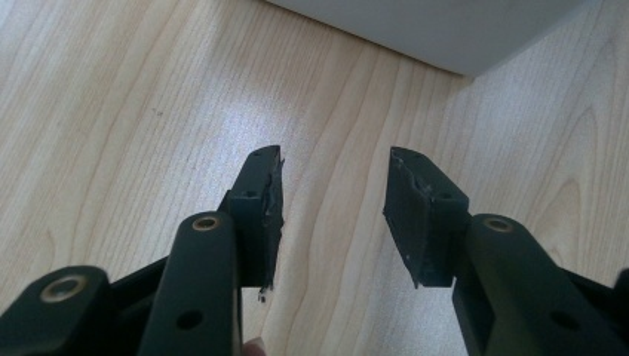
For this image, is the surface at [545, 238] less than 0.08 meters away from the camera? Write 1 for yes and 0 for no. 0
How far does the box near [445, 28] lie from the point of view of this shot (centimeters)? It's roughly 13 centimeters from the lens.
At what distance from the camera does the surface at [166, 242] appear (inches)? Roughly 6 inches.
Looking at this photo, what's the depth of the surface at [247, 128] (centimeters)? Roughly 16 centimeters.
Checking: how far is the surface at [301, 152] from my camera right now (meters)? The camera is 0.16 meters from the surface at [301, 152].
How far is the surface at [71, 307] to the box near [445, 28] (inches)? ~6 inches
